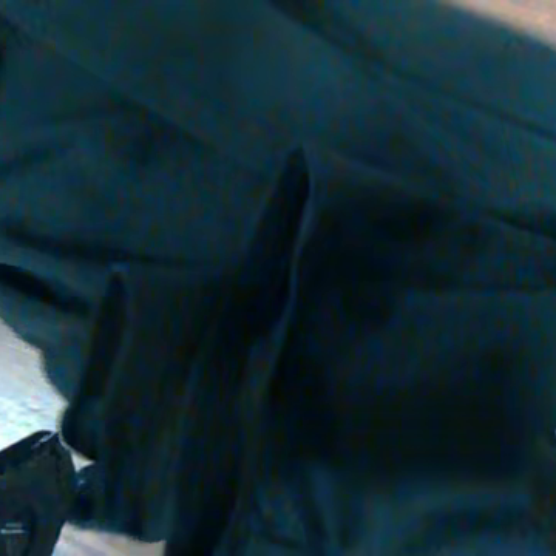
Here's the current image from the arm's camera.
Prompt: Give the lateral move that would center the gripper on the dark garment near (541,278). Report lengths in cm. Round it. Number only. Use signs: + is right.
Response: +8

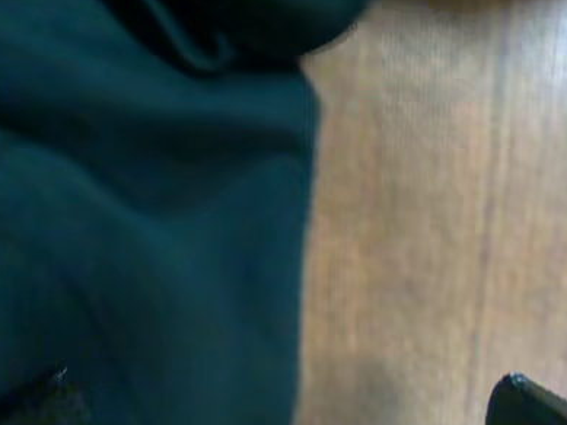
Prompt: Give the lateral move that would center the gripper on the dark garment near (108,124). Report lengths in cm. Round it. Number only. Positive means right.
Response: -5

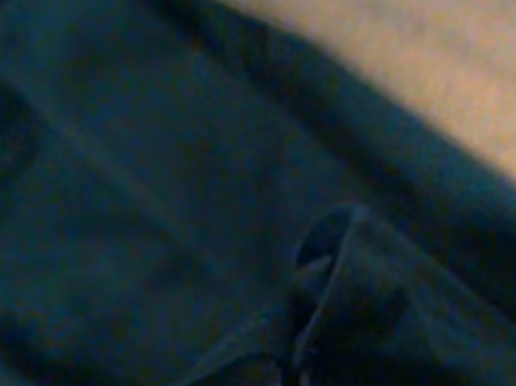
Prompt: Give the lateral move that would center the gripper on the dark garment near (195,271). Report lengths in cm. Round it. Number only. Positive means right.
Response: -3

